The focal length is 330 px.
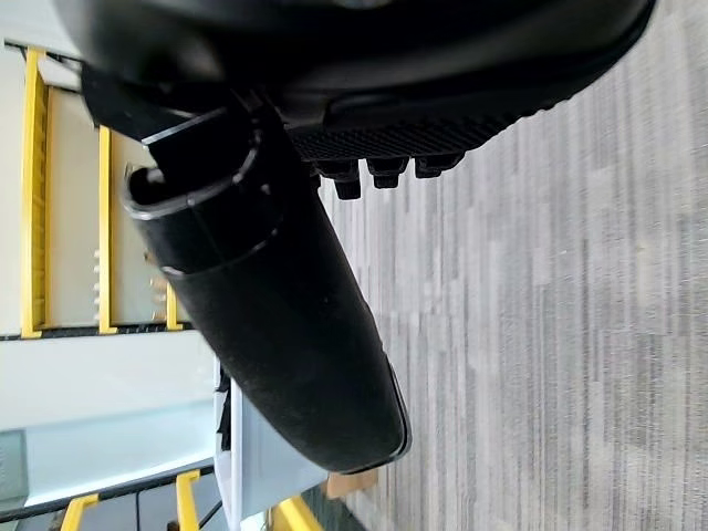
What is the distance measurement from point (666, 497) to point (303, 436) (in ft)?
2.286

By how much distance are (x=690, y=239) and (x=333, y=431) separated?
2.098 ft

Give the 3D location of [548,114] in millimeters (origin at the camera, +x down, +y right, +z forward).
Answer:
(-319, 384, 659)

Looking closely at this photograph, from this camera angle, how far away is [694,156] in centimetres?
47.5

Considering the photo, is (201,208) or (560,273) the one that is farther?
(560,273)

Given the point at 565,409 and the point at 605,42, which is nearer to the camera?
the point at 605,42

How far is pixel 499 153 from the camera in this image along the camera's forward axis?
0.754 m

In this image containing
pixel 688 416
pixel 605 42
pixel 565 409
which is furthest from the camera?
pixel 565 409

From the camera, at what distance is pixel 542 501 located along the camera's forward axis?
2.142ft

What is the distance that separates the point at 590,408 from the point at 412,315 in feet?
1.609

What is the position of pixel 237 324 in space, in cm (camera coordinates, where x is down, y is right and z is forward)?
(1.0, -2.3, 6.6)

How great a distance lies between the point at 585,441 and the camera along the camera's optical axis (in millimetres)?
590

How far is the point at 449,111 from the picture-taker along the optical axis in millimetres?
66

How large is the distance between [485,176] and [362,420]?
81.4 cm

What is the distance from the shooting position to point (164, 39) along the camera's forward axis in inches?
1.89

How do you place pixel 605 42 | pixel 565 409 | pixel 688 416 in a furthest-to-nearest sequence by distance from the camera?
pixel 565 409, pixel 688 416, pixel 605 42

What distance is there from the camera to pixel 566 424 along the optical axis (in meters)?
0.618

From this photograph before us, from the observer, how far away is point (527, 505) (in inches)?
26.75

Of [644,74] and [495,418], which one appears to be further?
[495,418]

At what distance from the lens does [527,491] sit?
0.680 metres

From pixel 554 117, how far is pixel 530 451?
2.191ft

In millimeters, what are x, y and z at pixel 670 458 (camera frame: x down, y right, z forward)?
(274, 475, 489)
